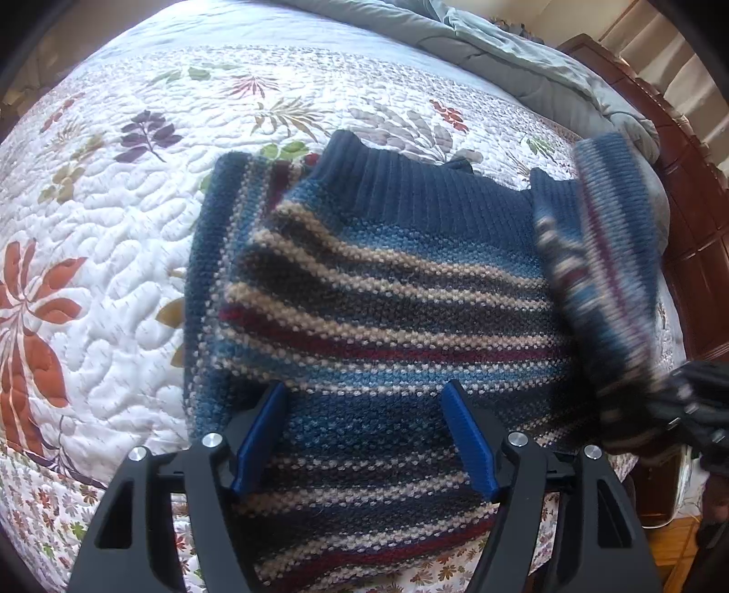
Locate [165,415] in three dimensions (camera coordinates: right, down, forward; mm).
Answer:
(-93, 49, 100)

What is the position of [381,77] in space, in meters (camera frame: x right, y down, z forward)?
(0.028, -0.364, 0.326)

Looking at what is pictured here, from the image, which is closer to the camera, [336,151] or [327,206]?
[327,206]

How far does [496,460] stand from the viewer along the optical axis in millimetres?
67

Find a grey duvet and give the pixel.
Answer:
(501, 59)

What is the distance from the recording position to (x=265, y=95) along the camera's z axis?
0.22 meters

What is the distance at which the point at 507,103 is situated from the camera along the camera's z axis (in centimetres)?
46.4

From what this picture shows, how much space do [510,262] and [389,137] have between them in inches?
6.60

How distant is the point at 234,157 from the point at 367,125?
153 millimetres

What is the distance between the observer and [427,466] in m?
0.12

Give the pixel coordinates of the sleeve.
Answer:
[606,274]

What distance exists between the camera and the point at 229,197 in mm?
135

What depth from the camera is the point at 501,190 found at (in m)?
0.20

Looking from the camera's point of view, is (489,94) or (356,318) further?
(489,94)

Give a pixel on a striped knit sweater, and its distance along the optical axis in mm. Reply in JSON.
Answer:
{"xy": [387, 292], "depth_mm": 138}

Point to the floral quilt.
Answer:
(105, 219)

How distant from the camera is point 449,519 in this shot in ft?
0.35

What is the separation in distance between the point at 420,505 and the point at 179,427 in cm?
11.8

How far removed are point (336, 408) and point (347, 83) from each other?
0.38 meters

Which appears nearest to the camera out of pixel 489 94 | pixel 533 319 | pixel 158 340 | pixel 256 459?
pixel 256 459

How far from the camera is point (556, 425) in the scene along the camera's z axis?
0.442 feet
